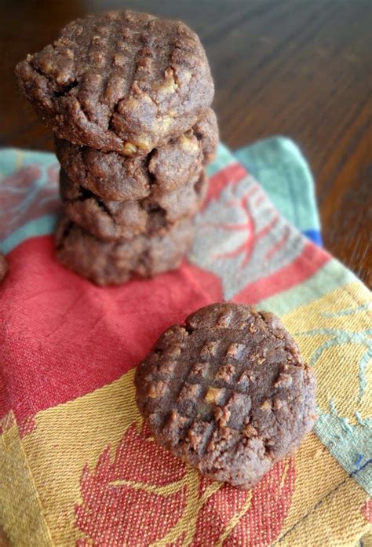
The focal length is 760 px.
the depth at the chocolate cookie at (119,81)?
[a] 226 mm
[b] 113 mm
[a]
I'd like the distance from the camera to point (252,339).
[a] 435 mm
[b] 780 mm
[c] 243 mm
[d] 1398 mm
[c]
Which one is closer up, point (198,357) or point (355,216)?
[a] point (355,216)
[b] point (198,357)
[b]
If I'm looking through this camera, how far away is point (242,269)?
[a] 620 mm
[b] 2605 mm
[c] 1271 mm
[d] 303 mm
[d]
